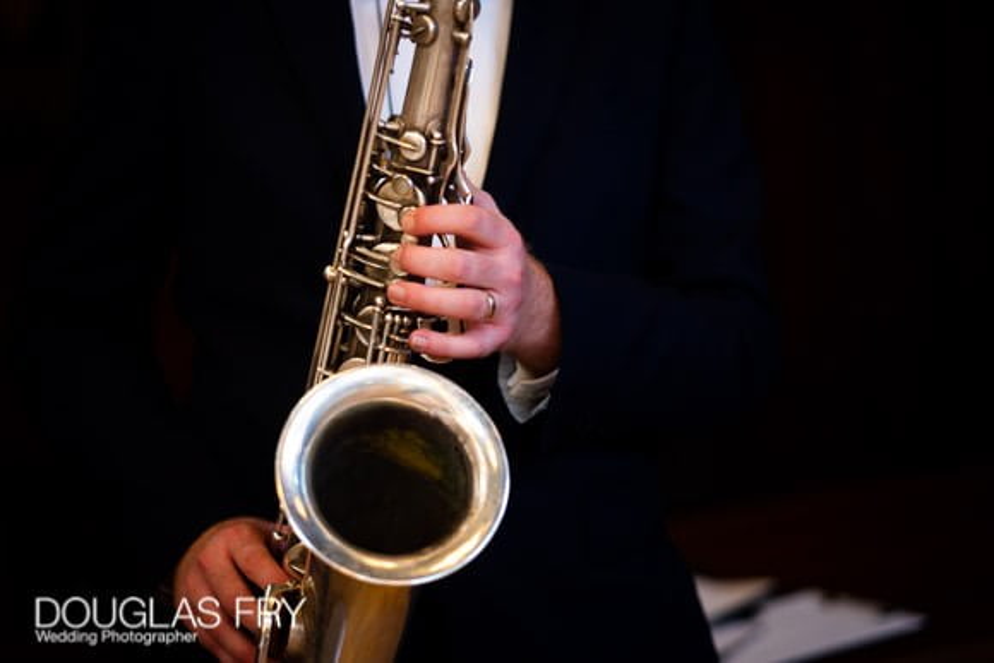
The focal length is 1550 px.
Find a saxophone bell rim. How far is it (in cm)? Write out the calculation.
Location: (405, 396)
Edges: (283, 427), (502, 514)
Apparent size = sqrt((502 - 283)**2 + (514 - 427)**2) = 236 px
Physical size ~ 15.0 cm
Depth = focal length * physical size / apparent size = 1550 * 15.0 / 236 = 98.5 cm
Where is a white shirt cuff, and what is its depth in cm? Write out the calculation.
Location: (523, 388)
Edges: (501, 353), (542, 410)
Apparent size = sqrt((542 - 501)**2 + (410 - 353)**2) = 70 px
Physical size ~ 5.0 cm
Depth = focal length * physical size / apparent size = 1550 * 5.0 / 70 = 110.7 cm
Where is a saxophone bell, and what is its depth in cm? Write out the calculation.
Location: (391, 475)
Edges: (283, 430), (499, 518)
Apparent size = sqrt((499 - 283)**2 + (518 - 430)**2) = 233 px
Physical size ~ 14.9 cm
Depth = focal length * physical size / apparent size = 1550 * 14.9 / 233 = 99.1 cm
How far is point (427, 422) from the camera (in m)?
0.993
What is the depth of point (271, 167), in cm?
112.5
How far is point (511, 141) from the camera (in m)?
1.121
